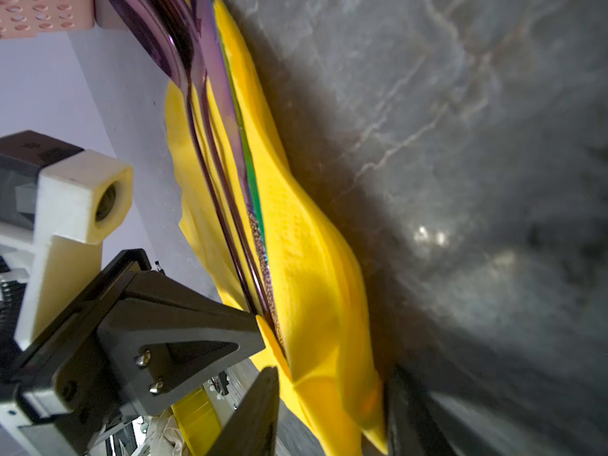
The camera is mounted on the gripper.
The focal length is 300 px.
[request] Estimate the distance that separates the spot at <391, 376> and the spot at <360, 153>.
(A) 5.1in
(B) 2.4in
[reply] B
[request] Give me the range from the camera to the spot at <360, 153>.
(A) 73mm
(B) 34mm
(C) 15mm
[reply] A
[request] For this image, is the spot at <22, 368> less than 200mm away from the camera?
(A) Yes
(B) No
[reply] A
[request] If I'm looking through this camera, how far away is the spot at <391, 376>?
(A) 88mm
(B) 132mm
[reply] A
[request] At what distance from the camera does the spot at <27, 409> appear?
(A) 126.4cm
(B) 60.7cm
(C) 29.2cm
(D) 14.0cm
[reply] D
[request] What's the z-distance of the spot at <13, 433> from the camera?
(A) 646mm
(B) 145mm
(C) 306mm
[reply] B
